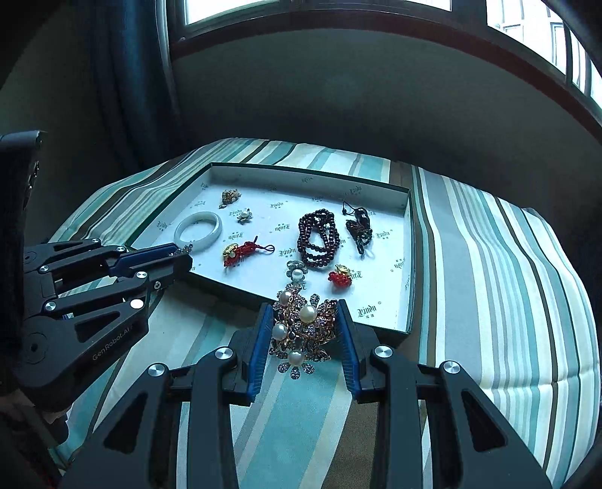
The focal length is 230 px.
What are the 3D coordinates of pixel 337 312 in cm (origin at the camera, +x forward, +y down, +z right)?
(11.5, 3.1, 1.7)

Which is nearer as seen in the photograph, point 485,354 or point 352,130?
point 485,354

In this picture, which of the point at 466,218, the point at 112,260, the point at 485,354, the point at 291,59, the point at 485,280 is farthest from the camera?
the point at 291,59

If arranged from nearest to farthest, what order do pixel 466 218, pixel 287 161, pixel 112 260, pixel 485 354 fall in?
1. pixel 112 260
2. pixel 485 354
3. pixel 466 218
4. pixel 287 161

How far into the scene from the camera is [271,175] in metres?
0.344

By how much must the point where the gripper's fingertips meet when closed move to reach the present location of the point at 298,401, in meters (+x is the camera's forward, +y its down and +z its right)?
(0.027, 0.083, -0.005)

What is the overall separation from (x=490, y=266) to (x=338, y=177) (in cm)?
25.1

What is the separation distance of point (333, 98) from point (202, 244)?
1.986ft

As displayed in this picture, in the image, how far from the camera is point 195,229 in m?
0.294

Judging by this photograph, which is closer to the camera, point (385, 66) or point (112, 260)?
point (112, 260)

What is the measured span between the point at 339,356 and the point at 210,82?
37.22 inches

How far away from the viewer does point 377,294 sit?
22.1cm

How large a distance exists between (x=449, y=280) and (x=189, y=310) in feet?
0.946

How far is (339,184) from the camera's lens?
1.050 ft

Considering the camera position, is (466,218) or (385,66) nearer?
(466,218)

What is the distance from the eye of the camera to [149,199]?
35.6 centimetres

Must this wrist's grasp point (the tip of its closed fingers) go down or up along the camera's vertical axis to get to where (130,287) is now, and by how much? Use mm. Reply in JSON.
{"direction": "up", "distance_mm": 17}

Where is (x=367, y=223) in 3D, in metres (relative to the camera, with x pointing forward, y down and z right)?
(0.276, -0.035, 0.078)

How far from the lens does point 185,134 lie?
81.0cm

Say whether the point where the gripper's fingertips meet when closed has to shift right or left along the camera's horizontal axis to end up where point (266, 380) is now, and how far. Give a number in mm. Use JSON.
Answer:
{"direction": "left", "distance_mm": 32}

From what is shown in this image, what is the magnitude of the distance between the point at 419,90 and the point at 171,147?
92.1 centimetres

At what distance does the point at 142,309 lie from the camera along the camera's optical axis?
9.0cm

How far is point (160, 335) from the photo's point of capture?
19.1cm

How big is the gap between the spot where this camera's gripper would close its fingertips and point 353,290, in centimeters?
10.8

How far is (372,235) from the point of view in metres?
0.277

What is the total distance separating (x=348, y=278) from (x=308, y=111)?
64.3 centimetres

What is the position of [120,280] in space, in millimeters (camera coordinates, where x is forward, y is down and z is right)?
(102, 16, -107)
